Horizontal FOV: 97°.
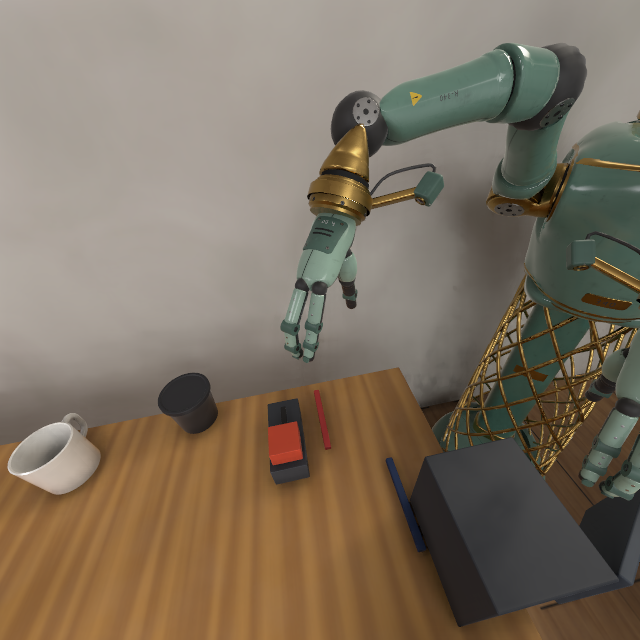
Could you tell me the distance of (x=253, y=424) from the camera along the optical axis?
569mm

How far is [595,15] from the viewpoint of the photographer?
570 mm

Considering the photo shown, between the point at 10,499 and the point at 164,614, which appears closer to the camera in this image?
the point at 164,614

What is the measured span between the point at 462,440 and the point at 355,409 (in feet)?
2.441

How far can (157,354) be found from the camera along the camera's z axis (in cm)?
90.9

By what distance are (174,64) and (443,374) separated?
1326 millimetres

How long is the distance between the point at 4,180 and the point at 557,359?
1.210 meters

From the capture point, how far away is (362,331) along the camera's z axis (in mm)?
1009

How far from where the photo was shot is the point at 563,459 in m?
1.182

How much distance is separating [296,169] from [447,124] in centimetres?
44.0

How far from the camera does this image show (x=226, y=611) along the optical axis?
1.198ft

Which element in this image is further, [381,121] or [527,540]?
[527,540]

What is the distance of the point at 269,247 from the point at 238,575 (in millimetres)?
659

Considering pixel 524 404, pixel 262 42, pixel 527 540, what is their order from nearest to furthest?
pixel 527 540
pixel 262 42
pixel 524 404

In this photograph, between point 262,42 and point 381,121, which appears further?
point 262,42

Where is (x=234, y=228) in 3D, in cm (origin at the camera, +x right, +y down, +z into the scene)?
(-21.5, -23.0, 70.5)

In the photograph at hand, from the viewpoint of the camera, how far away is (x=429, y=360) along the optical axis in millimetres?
1186

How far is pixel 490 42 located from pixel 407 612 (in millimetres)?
981

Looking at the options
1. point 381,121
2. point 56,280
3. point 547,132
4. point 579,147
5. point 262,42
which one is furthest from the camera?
point 56,280

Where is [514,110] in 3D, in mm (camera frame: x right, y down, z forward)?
(193, -208, 278)

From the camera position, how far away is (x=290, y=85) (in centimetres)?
55.3

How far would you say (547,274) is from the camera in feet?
1.765

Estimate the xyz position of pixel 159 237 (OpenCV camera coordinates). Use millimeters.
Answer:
(-393, -202, 686)
